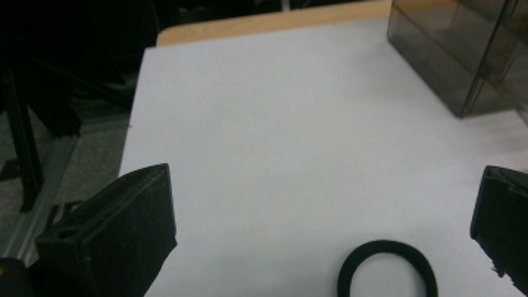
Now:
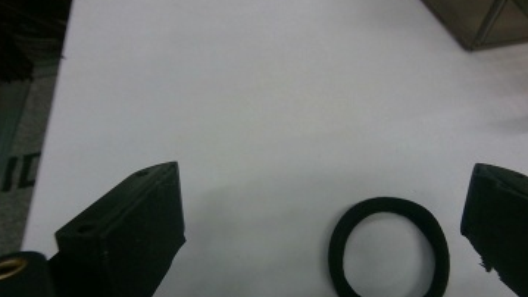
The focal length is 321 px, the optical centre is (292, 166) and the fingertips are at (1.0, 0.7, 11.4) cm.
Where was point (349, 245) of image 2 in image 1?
[355, 280]
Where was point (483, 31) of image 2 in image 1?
[469, 102]
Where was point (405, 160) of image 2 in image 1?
[403, 210]
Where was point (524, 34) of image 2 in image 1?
[503, 104]
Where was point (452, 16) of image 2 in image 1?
[444, 88]
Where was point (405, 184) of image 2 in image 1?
[402, 230]
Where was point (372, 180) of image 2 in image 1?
[374, 226]
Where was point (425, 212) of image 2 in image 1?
[419, 254]
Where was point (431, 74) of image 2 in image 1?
[427, 137]
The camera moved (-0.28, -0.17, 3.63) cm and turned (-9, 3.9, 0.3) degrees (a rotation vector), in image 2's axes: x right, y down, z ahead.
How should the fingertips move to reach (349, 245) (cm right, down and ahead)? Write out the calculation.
Same point in image 1: (355, 280)
Lens distortion: small
With the camera's turn undone = (355, 280) rotated by (9, -3.9, -0.3) degrees = (331, 225)
Disparity in y = 225 − 245 = -20 px
Pixels from centre = 225 − 166 = 59 px
Depth = (focal length × move down − pixels from centre × move ahead) / disparity = (321 × (-0.17) − 59 × 3.63) / (-20) = (-54.57 − 214.17) / (-20) = -268.74 / (-20) = 13.4 cm
Right of the camera = (x − centre x) × depth / focal length = (349 − 292) × 13.4 / 321 = 2.4 cm
Down from the camera = (y − centre y) × depth / focal length = (245 − 166) × 13.4 / 321 = 3.3 cm
From the fingertips = (right, down, depth) − fingertips = (2.4, 3.3, 13.4) − (1.0, 0.7, 11.4) = (1.4, 2.6, 2.0) cm
Is that point where the fingertips would close? no
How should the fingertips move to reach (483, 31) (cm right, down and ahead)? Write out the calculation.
Same point in image 1: (469, 102)
Lens distortion: small
With the camera's turn undone = (469, 102) rotated by (9, -3.9, -0.3) degrees = (448, 50)
Disparity in x = 448 − 483 = -35 px
Pixels from centre = 448 − 292 = 156 px
Depth = (focal length × move right − pixels from centre × move ahead) / disparity = (321 × (-0.28) − 156 × 3.63) / (-35) = (-89.88 − 566.28) / (-35) = -656.16 / (-35) = 18.7 cm
Right of the camera ≈ 11.2 cm
Down from the camera ≈ -8.0 cm
From the fingertips = (right, down, depth) − fingertips = (11.2, -8.0, 18.7) − (1.0, 0.7, 11.4) = (10.2, -8.7, 7.3) cm
Is that point where the fingertips would close? no
